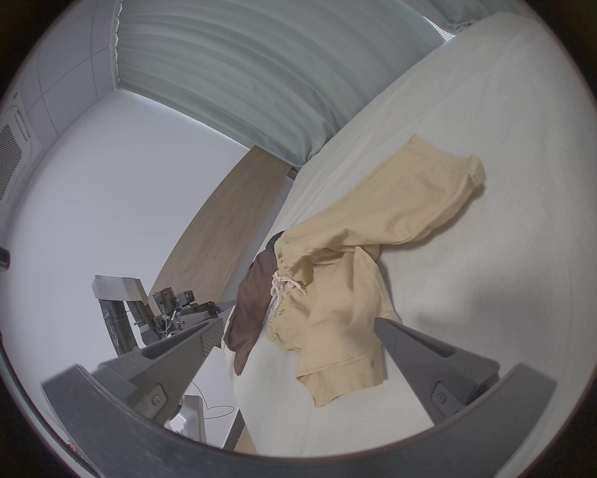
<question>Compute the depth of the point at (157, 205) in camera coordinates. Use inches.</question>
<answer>The point at (157, 205) sits about 34.4 in away.</answer>
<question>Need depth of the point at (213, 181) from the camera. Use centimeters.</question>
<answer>The point at (213, 181) sits about 110.0 cm away.</answer>
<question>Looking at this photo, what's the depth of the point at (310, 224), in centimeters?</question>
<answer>Maybe 44.5 cm.</answer>
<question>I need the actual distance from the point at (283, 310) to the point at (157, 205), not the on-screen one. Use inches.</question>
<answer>45.0 in</answer>
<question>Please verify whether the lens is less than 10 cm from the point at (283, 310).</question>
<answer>no</answer>
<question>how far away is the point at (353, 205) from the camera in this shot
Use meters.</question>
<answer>Looks like 0.334 m.</answer>
